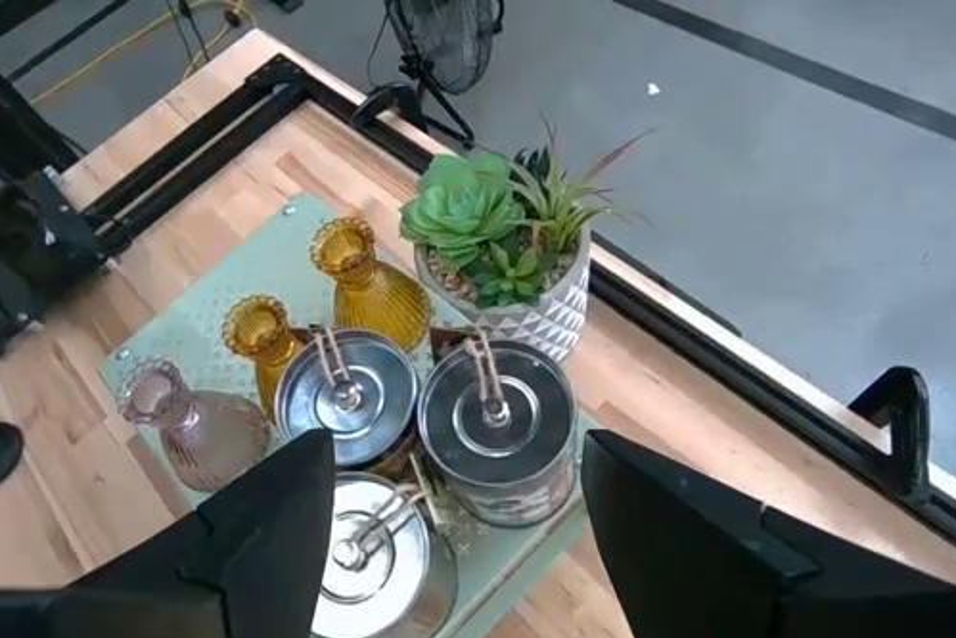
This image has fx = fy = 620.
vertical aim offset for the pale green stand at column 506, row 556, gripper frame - 177 millimeters down
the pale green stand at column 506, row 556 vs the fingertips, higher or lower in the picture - Lower
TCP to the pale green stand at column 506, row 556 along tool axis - 188 millimeters
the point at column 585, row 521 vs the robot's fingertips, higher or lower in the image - Lower
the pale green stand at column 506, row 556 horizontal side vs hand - Right
